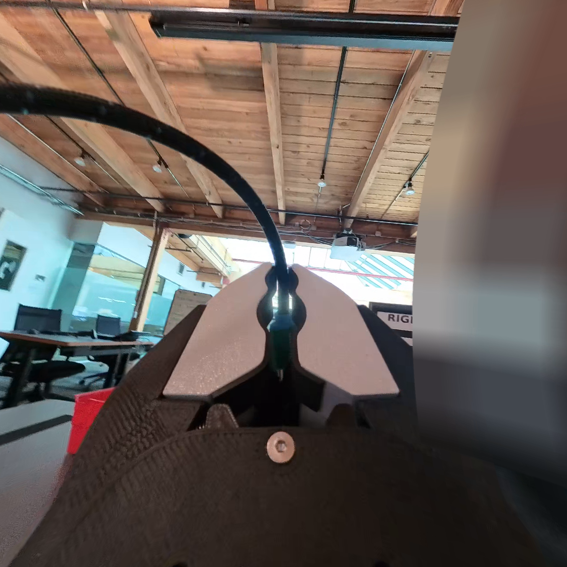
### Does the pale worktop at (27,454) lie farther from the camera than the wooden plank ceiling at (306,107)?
no

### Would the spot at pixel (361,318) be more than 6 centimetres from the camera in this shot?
yes

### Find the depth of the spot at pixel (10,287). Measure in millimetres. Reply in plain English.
The spot at pixel (10,287) lies at roughly 3965 millimetres from the camera.

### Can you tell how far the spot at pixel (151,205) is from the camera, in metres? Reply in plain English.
The range from the camera to the spot at pixel (151,205) is 4.515 metres.

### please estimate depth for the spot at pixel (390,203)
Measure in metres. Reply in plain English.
The distance between the lens and the spot at pixel (390,203) is 3.969 metres.

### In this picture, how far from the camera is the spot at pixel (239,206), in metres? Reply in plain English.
The distance between the lens and the spot at pixel (239,206) is 3.945 metres.

